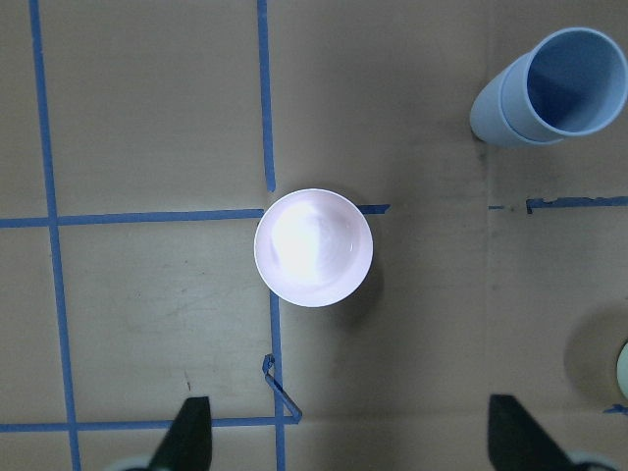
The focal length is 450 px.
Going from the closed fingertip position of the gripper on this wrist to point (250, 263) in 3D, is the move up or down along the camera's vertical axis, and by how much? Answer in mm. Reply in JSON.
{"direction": "up", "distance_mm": 27}

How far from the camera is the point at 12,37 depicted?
0.475 meters

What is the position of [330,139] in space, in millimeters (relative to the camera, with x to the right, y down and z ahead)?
(13, -102, 487)

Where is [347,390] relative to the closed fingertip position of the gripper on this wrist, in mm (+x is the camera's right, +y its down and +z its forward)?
(22, 118, 356)

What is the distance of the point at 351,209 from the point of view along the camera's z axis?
1.491ft

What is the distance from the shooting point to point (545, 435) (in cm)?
11.9

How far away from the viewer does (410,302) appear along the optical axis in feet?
1.659

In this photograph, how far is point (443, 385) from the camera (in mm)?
516

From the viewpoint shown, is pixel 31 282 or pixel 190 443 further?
pixel 31 282

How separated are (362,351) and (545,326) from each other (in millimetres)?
206

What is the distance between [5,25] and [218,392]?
45.7 cm

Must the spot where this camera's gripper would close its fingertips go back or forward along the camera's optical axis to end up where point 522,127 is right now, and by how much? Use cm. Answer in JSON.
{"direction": "forward", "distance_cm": 20.8}

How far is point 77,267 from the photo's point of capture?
1.648 ft

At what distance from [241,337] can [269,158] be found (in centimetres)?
20.1

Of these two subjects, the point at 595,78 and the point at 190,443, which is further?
the point at 595,78

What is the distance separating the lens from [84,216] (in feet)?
1.628

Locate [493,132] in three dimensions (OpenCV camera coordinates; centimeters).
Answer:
(16.5, -9.6, 42.8)

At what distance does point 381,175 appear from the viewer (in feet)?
1.610

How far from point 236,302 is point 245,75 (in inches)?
9.70

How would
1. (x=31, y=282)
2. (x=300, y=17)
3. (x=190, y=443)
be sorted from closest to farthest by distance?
(x=190, y=443) < (x=300, y=17) < (x=31, y=282)

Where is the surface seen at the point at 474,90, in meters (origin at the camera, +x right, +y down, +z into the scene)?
(0.165, -0.153, 0.481)

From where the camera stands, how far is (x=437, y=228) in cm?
49.7

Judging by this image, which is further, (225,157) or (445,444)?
(445,444)

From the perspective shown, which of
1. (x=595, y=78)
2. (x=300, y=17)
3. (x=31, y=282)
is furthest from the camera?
(x=31, y=282)

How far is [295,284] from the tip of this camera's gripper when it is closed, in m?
0.330

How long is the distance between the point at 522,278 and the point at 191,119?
400 mm

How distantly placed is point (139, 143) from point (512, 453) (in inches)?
18.30
